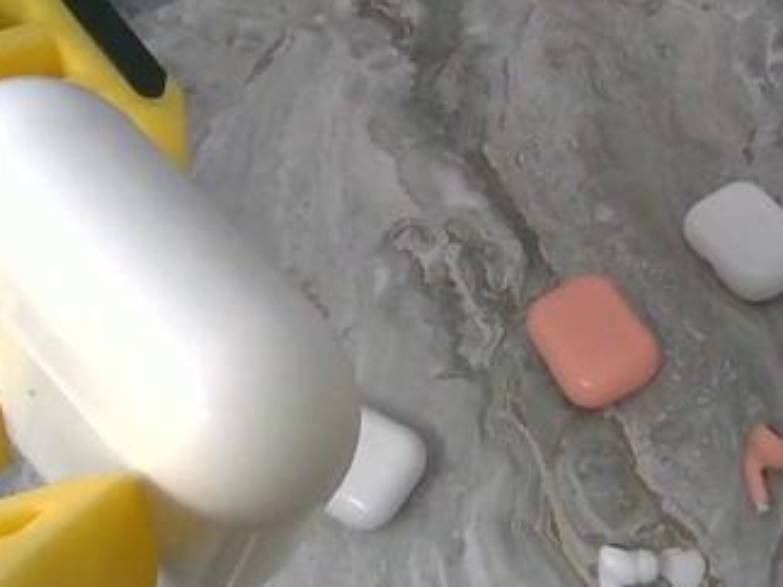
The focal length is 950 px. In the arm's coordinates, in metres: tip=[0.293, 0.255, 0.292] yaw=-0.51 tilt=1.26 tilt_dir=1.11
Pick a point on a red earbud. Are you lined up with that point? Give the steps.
Red earbud: at (764, 459)
Going straight down, the gripper lands: below the image
Error right in the image: about 0.055 m
Error up in the image: about 0.141 m
Image right, in the arm's axes = (cos(yaw), sin(yaw)) = (cos(-0.51), sin(-0.51)) = (0.873, -0.488)
Image up, in the arm's axes = (-sin(yaw), cos(yaw)) = (0.488, 0.873)
Move = error right * image right + error up * image up = 0.055 * (0.873, -0.488) + 0.141 * (0.488, 0.873) = (0.117, 0.096) m
New position = tip + move = (0.293, 0.255) + (0.117, 0.096) = (0.410, 0.351) m
Distance to move = sqrt(0.117^2 + 0.096^2) = 0.151 m
Lined up (within 0.02 m)? 0.151 >= 0.02, so no
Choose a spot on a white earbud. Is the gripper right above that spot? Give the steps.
White earbud: at (646, 576)
Going straight down, the gripper lands: below the image
Error right in the image: about 0.005 m
Error up in the image: about 0.102 m
Image right, in the arm's axes = (cos(yaw), sin(yaw)) = (cos(-0.51), sin(-0.51)) = (0.873, -0.488)
Image up, in the arm's axes = (-sin(yaw), cos(yaw)) = (0.488, 0.873)
Move = error right * image right + error up * image up = 0.005 * (0.873, -0.488) + 0.102 * (0.488, 0.873) = (0.054, 0.087) m
New position = tip + move = (0.293, 0.255) + (0.054, 0.087) = (0.347, 0.342) m
Distance to move = sqrt(0.054^2 + 0.087^2) = 0.102 m
Lined up (within 0.02 m)? 0.102 >= 0.02, so no
